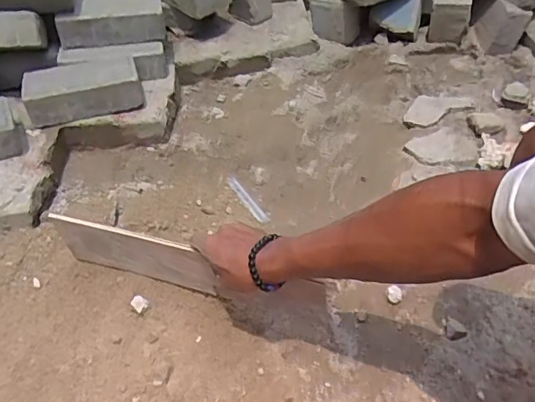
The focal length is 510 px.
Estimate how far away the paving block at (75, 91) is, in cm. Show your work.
Opposite edges: (22, 101), (139, 78)
Physical size ≈ 22.4 cm
Size in the image = sqrt((139 - 22)^2 + (101 - 78)^2) = 119 px
Depth = focal length * physical size / size in the image = 510 * 22.4 / 119 = 96.0 cm
